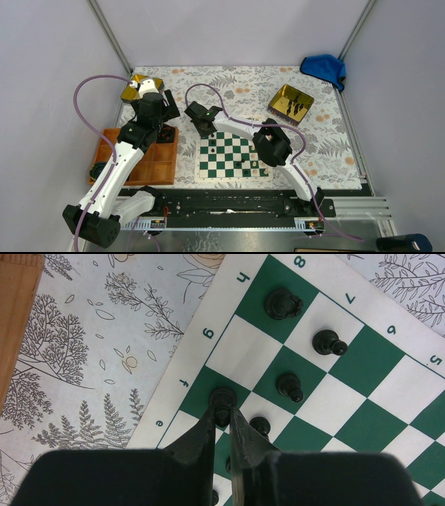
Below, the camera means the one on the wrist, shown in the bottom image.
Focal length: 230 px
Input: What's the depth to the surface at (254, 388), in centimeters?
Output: Depth: 15.4 cm.
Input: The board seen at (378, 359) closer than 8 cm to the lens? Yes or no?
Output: No.
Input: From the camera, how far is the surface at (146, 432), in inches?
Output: It's about 6.5 in away.
